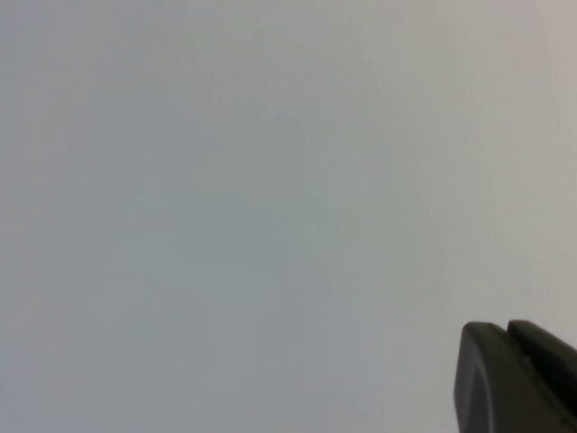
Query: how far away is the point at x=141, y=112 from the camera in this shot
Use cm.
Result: 54.4 cm, roughly.
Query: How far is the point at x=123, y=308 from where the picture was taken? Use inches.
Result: Its depth is about 22.1 in.
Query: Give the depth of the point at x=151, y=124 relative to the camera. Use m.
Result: Approximately 0.546 m.
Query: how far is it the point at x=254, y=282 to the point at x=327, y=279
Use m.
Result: About 0.076 m apart.
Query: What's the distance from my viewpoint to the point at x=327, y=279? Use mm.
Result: Roughly 568 mm.
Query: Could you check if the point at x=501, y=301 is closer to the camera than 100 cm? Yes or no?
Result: Yes.
